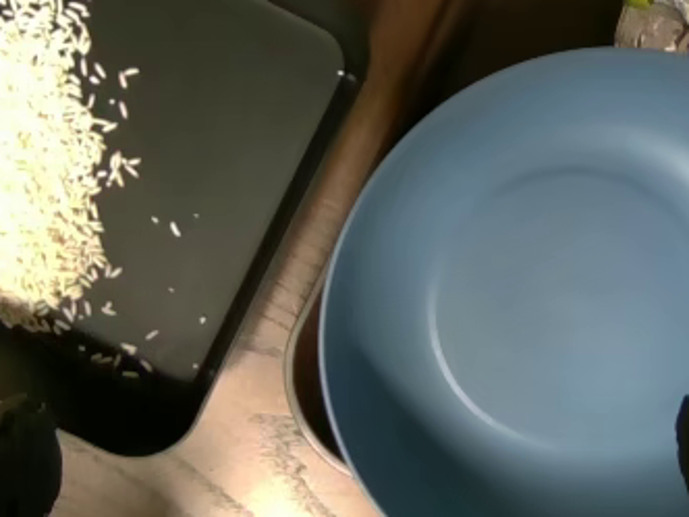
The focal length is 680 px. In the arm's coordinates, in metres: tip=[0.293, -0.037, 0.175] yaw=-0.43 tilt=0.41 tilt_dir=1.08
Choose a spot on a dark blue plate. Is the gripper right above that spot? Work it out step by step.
Dark blue plate: at (611, 252)
Where the gripper would land: (350, 268)
Error right in the picture ≈ 0.107 m
Error up in the picture ≈ 0.001 m
Picture right, in the arm's axes = (cos(yaw), sin(yaw)) = (cos(-0.43), sin(-0.43)) = (0.909, -0.417)
Picture up, in the arm's axes = (-sin(yaw), cos(yaw)) = (0.417, 0.909)
Move = error right × picture right + error up × picture up = 0.107 × (0.909, -0.417) + 0.001 × (0.417, 0.909) = (0.098, -0.044) m
New position = tip + move = (0.293, -0.037) + (0.098, -0.044) = (0.391, -0.081) m
Length of the move = √(0.098² + (-0.044)²) = 0.107 m
Lined up (within 0.02 m)? 0.107 ≥ 0.02, so no
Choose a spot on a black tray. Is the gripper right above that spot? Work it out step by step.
Black tray: at (241, 34)
Where the gripper would land: (350, 268)
Error right in the picture ≈ -0.044 m
Error up in the picture ≈ 0.088 m
Picture right, in the arm's axes = (cos(yaw), sin(yaw)) = (cos(-0.43), sin(-0.43)) = (0.909, -0.417)
Picture up, in the arm's axes = (-sin(yaw), cos(yaw)) = (0.417, 0.909)
Move = error right × picture right + error up × picture up = -0.044 × (0.909, -0.417) + 0.088 × (0.417, 0.909) = (-0.003, 0.098) m
New position = tip + move = (0.293, -0.037) + (-0.003, 0.098) = (0.290, 0.061) m
Length of the move = √((-0.003)² + 0.098²) = 0.098 m
Lined up (within 0.02 m)? 0.098 ≥ 0.02, so no
